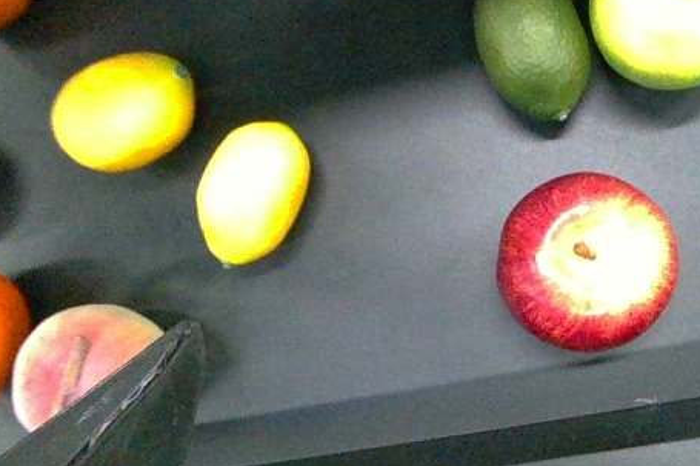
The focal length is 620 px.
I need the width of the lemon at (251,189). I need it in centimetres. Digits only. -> 5.7
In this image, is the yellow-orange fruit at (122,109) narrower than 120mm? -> Yes
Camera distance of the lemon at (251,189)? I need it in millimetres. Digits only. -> 327
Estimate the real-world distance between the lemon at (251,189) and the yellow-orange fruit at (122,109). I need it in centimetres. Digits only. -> 9.5
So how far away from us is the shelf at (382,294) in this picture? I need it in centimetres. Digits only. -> 34.9
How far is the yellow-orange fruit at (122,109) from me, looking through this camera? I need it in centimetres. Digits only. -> 34.9
